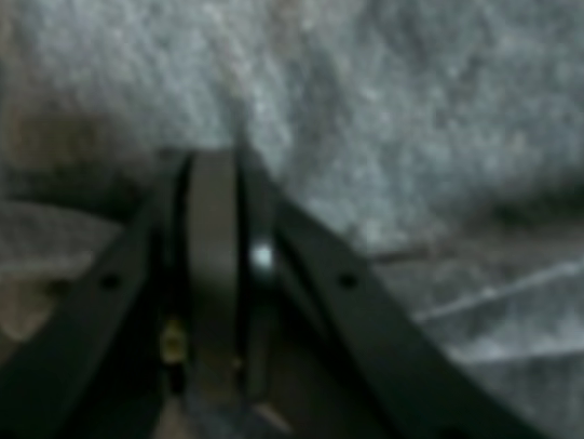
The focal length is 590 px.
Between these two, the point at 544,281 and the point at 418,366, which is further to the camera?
the point at 544,281

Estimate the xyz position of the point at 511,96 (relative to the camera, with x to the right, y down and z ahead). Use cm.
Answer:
(4.2, -2.4, 12.0)

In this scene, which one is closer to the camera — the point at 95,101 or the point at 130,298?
the point at 130,298

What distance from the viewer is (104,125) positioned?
4.71 inches

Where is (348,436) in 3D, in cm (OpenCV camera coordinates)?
(0.7, 2.7, 7.4)

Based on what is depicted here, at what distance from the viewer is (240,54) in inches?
4.82

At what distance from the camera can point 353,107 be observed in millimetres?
120

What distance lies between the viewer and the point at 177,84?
0.396 feet

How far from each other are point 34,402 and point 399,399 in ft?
0.129

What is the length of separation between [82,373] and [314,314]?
0.033 metres

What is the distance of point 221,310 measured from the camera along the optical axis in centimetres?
9.4

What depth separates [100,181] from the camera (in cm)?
12.3

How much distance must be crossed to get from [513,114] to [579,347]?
0.046 m

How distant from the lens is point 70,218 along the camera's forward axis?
0.121 metres

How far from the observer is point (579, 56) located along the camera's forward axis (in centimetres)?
11.9

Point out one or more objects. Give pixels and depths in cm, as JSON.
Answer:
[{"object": "t-shirt", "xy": [403, 18], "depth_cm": 12.1}]
